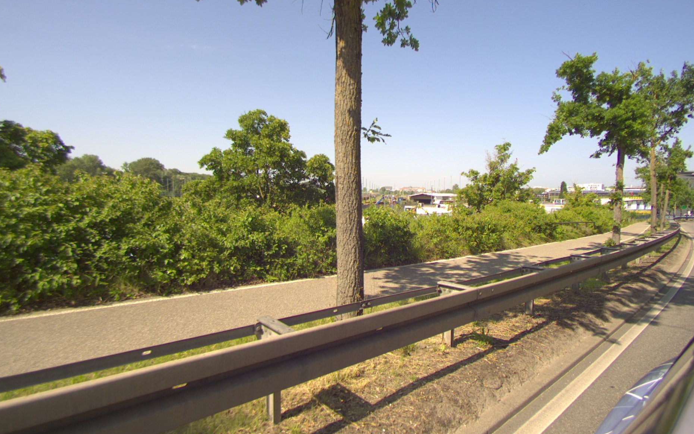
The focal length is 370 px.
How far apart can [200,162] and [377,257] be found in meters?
7.33

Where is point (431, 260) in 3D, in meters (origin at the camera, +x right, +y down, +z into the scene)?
(2.11, 1.06, 9.36)

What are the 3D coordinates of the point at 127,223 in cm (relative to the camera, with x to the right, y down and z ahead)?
(-327, 9, 545)

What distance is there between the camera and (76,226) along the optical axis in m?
4.75

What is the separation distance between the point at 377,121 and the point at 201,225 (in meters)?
4.45

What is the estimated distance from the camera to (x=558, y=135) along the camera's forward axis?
37.7 feet

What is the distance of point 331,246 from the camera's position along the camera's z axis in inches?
296

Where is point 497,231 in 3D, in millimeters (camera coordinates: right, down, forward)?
(5221, 498, 12916)

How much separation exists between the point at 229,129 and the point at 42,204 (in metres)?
8.54

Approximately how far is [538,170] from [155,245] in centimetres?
2050

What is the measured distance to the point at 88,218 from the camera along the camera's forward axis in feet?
16.1

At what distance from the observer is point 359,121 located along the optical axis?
3472mm

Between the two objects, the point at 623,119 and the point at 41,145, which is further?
the point at 623,119

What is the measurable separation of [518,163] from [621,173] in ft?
23.8

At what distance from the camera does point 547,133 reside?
11.6 metres

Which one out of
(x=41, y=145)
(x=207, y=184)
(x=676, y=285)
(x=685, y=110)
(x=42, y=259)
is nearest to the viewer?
(x=42, y=259)

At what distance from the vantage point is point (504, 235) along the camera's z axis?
13.6 metres

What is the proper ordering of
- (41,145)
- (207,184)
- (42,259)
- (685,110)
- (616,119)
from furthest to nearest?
(685,110) → (207,184) → (616,119) → (41,145) → (42,259)

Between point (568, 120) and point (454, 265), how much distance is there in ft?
22.6

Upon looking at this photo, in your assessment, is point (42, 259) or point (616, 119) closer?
point (42, 259)

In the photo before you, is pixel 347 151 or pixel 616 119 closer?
pixel 347 151

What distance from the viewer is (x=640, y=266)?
30.4 ft

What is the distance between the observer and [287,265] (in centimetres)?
670
